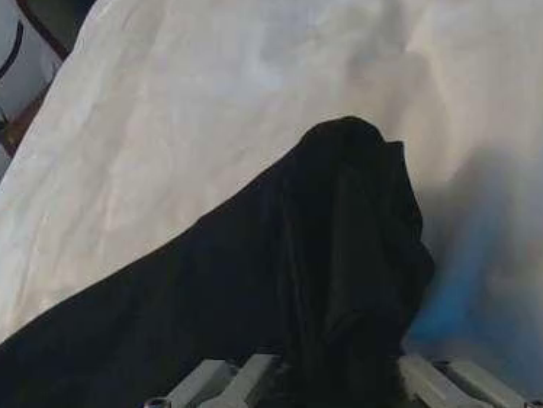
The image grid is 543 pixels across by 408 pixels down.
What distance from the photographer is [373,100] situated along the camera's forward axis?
309 millimetres

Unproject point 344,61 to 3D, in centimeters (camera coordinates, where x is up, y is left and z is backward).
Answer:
(8.9, -4.6, -35.8)

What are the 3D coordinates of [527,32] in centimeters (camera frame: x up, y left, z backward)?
(7.3, -10.9, -23.7)

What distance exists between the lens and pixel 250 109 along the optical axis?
0.416m

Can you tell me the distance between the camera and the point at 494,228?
201 millimetres

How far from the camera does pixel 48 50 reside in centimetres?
295.7

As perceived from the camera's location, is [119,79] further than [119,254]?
Yes

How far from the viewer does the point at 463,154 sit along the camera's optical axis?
0.233 m

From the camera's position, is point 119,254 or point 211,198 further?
point 119,254

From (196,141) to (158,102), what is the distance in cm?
11.9

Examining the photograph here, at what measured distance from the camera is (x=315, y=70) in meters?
0.380

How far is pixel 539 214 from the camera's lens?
189mm

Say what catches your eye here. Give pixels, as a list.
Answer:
- black clothes (352, 230)

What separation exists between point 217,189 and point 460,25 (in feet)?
0.601

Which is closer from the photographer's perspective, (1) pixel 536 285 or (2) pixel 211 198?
(1) pixel 536 285

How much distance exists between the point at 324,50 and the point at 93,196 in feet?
0.855

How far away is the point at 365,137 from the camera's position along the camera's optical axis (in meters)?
0.205

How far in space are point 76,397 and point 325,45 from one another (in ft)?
0.875
